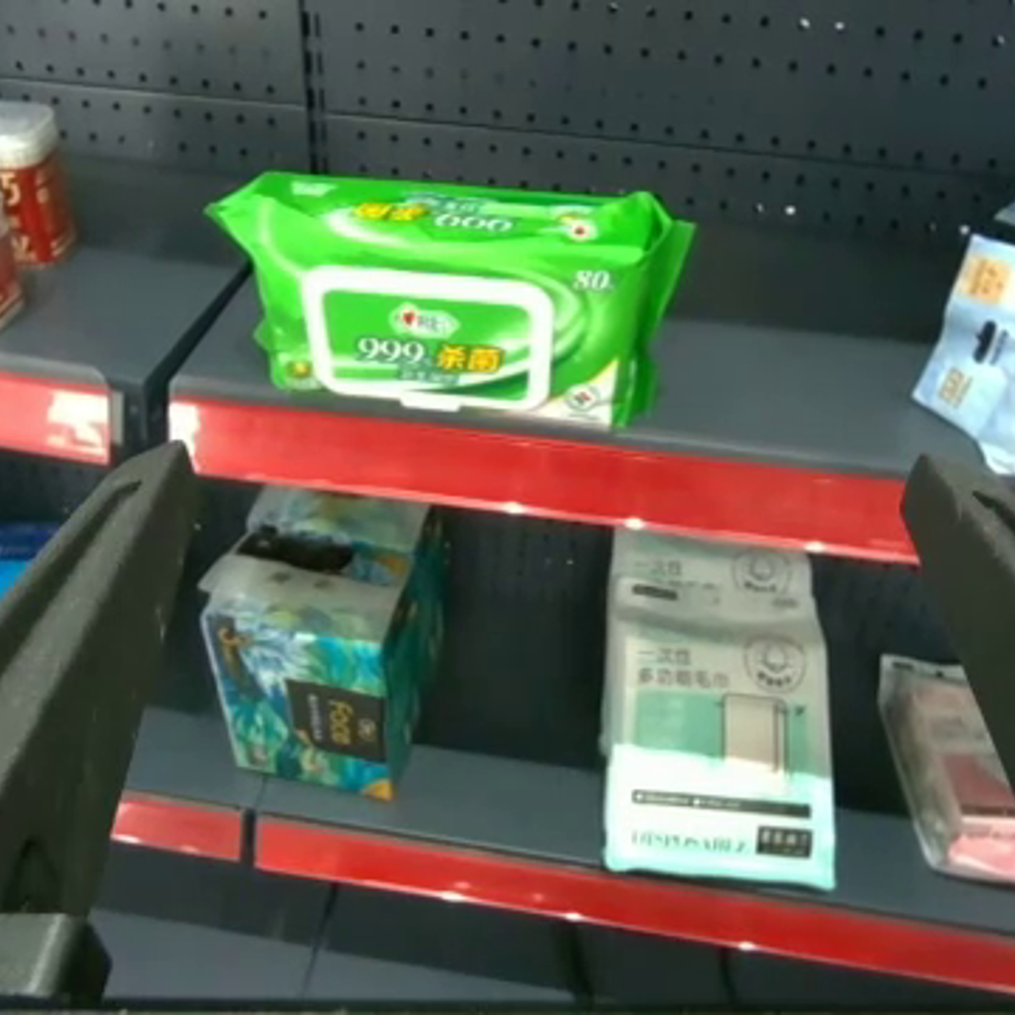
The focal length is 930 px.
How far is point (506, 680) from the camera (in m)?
0.836
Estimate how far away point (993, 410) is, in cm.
46.8
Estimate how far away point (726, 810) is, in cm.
69.5
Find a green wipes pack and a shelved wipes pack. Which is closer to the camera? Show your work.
Green wipes pack: pixel (460, 297), depth ~ 40.9 cm
Shelved wipes pack: pixel (717, 745), depth ~ 71.0 cm
Depths: 40.9 < 71.0
Closer: green wipes pack
